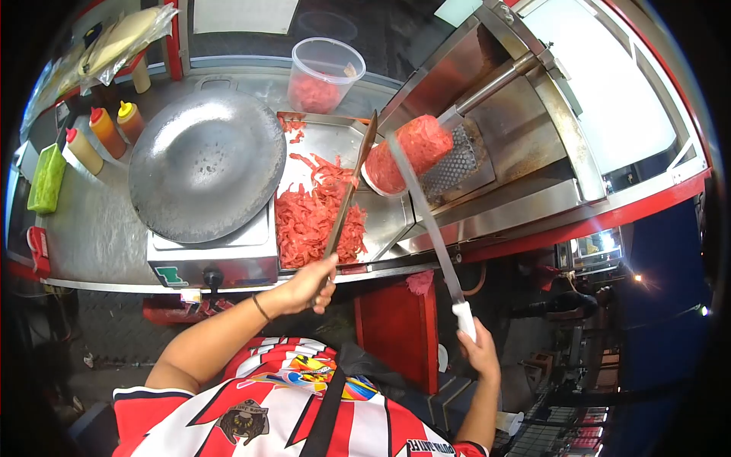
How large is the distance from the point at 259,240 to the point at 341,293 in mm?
1411

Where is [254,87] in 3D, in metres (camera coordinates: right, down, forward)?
(-0.342, -0.453, 0.576)

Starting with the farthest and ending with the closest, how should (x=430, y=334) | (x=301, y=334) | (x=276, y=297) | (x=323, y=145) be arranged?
(x=301, y=334), (x=430, y=334), (x=323, y=145), (x=276, y=297)

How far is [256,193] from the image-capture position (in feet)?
1.246

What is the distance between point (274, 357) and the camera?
0.376 m

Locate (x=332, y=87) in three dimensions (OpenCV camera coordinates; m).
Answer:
(-0.101, -0.472, 0.658)

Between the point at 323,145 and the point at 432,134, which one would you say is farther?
the point at 323,145

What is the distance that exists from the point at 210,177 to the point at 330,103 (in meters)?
0.436

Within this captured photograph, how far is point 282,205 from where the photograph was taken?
1.669 feet

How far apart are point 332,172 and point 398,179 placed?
0.194m

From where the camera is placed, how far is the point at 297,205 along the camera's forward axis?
1.648 feet

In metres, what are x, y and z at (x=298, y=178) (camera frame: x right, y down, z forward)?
(-0.160, -0.131, 0.551)

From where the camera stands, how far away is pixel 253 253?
0.405 metres

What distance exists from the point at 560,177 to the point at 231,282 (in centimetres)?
64.5

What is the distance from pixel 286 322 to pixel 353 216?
1.058 m

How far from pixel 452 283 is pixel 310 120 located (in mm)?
559

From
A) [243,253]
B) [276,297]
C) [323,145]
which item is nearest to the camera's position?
[276,297]

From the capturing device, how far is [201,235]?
1.050 feet

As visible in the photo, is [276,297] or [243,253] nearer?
[276,297]

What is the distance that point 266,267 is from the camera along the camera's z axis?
0.553 metres

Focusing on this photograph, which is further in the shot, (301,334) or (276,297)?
(301,334)

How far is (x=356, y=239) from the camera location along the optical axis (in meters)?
0.557

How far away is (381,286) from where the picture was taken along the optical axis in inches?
43.19
